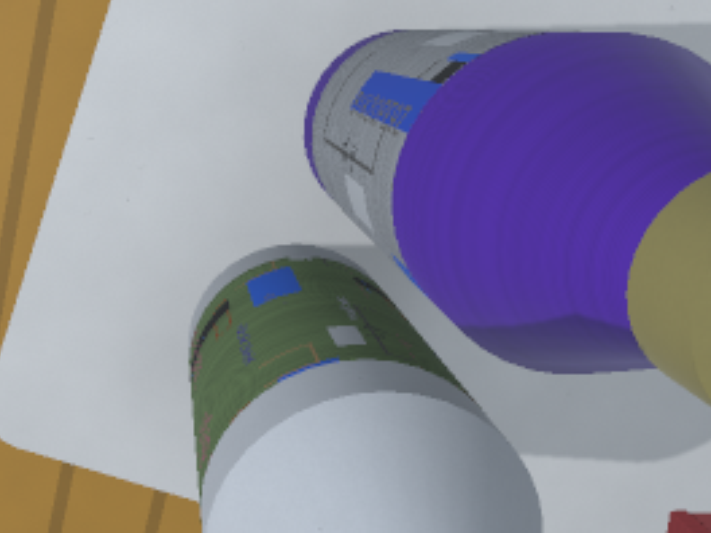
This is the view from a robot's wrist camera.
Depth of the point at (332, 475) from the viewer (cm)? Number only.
15.0
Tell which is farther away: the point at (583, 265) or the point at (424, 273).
point at (424, 273)
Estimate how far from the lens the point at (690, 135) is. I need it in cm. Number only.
12.0
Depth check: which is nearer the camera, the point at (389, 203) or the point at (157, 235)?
point at (389, 203)
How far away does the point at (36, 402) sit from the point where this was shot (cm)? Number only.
26.0
